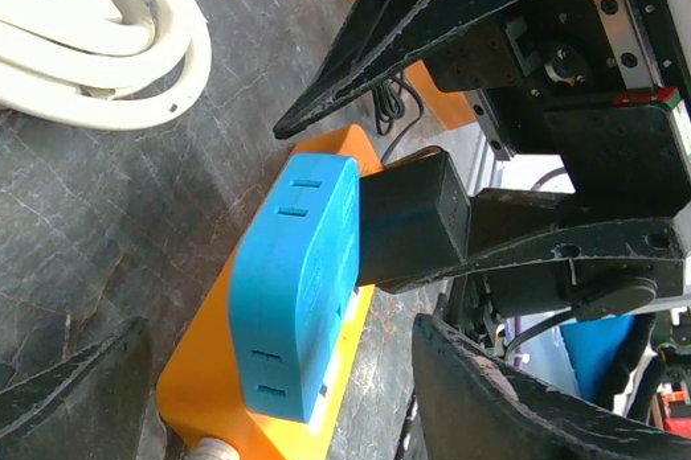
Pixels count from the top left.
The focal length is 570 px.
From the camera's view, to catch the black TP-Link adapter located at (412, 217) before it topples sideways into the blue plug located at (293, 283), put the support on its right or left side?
left
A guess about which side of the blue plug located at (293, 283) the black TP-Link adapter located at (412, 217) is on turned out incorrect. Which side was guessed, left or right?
left
